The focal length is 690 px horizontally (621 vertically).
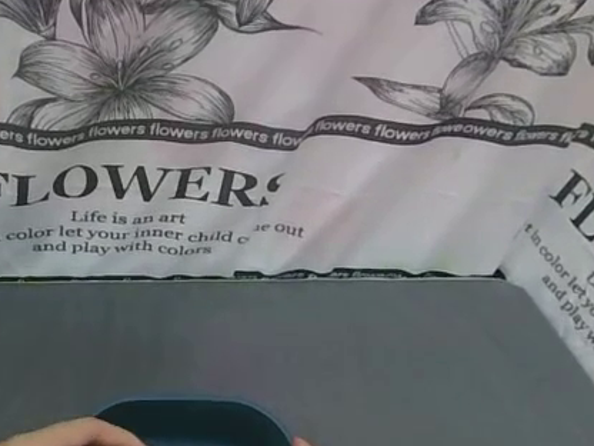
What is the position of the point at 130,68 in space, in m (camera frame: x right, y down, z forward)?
(-0.130, -0.137, 0.544)

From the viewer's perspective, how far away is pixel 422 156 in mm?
713

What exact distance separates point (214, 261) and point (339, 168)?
15.8cm

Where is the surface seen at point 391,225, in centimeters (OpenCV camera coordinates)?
(9.0, 0.3, 75.7)

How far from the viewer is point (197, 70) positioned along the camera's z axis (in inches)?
22.70

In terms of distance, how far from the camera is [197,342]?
0.660 m

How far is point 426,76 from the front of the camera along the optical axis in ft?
2.106

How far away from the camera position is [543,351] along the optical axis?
0.778m

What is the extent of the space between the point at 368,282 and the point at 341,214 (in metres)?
0.115

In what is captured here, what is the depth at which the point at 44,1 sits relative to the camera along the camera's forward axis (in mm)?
486

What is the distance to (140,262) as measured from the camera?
0.691m

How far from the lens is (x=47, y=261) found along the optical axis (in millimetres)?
654

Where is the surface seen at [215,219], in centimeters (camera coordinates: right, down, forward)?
(-7.8, -0.4, 67.9)

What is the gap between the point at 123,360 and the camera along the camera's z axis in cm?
61.5
